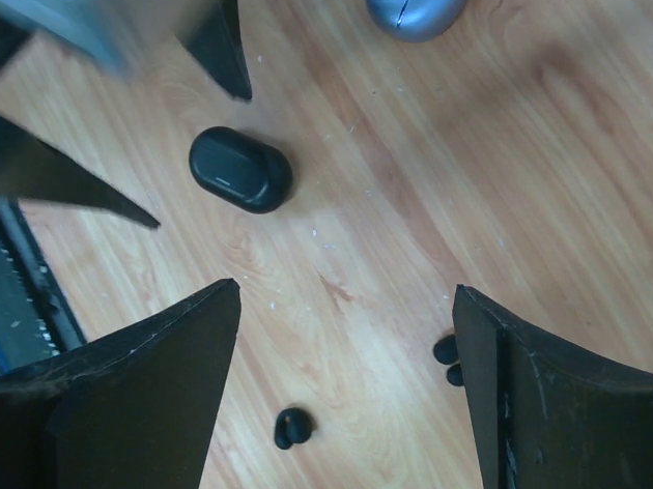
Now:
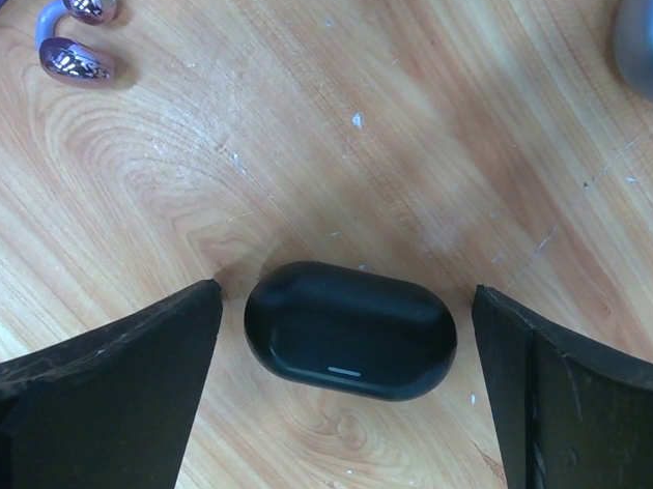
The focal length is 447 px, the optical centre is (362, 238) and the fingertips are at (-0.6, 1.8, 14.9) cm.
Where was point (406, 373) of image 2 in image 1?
[253, 186]
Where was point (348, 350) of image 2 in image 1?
[227, 170]
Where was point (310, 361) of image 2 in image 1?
[208, 172]
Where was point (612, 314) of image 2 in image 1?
[394, 180]
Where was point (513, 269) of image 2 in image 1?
[335, 146]
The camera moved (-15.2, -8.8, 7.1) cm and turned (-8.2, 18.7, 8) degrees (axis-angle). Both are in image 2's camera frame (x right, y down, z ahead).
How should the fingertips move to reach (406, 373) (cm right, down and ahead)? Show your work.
In image 1: (253, 186)
Lens distortion: small
With the camera's turn undone = (253, 186) rotated by (8.2, -18.7, -8) degrees = (60, 136)
Disparity in x = 60 - 406 = -346 px
Pixels from centre = 60 - 362 = -302 px
Depth = (focal length * move right - pixels from centre * move ahead) / disparity = (447 * (-15.2) - (-302) * 7.1) / (-346) = (-6794.4 - (-2144.2)) / (-346) = -4650.2 / (-346) = 13.4 cm
Right of the camera = (x - centre x) * depth / focal length = (406 - 362) * 13.4 / 447 = 1.3 cm
Down from the camera = (y - centre y) * depth / focal length = (373 - 238) * 13.4 / 447 = 4.0 cm
Offset = (right, down, depth) - fingertips = (1.3, 4.0, 13.4) - (-0.6, 1.8, 14.9) = (1.9, 2.2, -1.5) cm
Is that point where the fingertips would close? maybe
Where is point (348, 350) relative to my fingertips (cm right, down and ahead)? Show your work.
In image 1: (227, 170)
Lens distortion: small
With the camera's turn undone = (227, 170) rotated by (8.2, -18.7, -8) degrees = (19, 119)
Disparity in x = 19 - 348 = -329 px
Pixels from centre = 19 - 362 = -343 px
Depth = (focal length * move right - pixels from centre * move ahead) / disparity = (447 * (-15.2) - (-343) * 7.1) / (-329) = (-6794.4 - (-2435.3)) / (-329) = -4359.1 / (-329) = 13.2 cm
Right of the camera = (x - centre x) * depth / focal length = (348 - 362) * 13.2 / 447 = -0.4 cm
Down from the camera = (y - centre y) * depth / focal length = (350 - 238) * 13.2 / 447 = 3.3 cm
Offset = (right, down, depth) - fingertips = (-0.4, 3.3, 13.2) - (-0.6, 1.8, 14.9) = (0.2, 1.5, -1.7) cm
Is that point where the fingertips would close? yes
